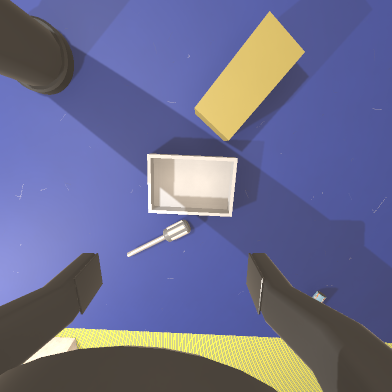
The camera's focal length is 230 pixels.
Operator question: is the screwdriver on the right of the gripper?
No.
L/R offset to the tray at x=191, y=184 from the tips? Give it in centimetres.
Around 0.8 centimeters to the right.
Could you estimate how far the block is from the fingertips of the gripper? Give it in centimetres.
It measures 27.2 centimeters.
